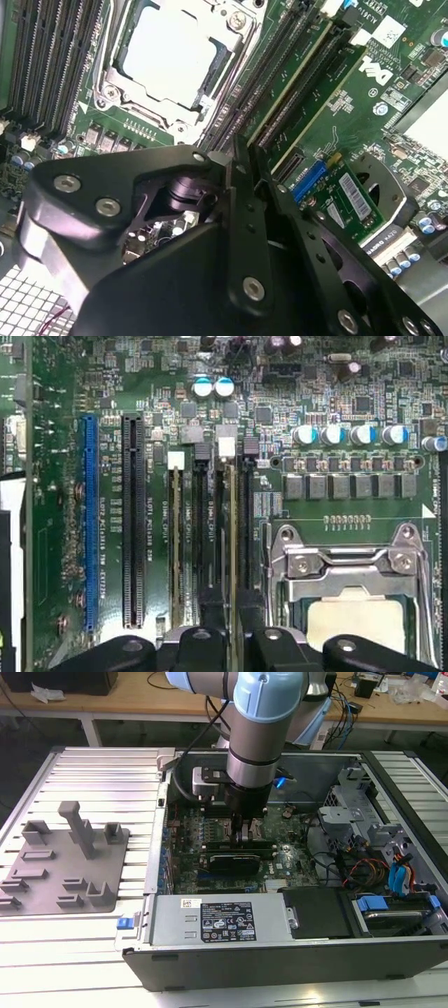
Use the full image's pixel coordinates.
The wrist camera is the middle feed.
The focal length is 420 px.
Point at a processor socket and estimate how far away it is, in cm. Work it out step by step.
Pixel: (354, 599)
Opposite edges: (268, 592), (430, 593)
Size in pixels = √((430 - 268)² + (593 - 592)²) = 162 px
True size ≈ 7.2 cm
Distance from the camera = focal length · true size / size in pixels = 420 · 7.2 / 162 = 18.7 cm
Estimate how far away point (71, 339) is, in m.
0.150
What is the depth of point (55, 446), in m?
0.132
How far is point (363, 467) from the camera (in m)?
0.189
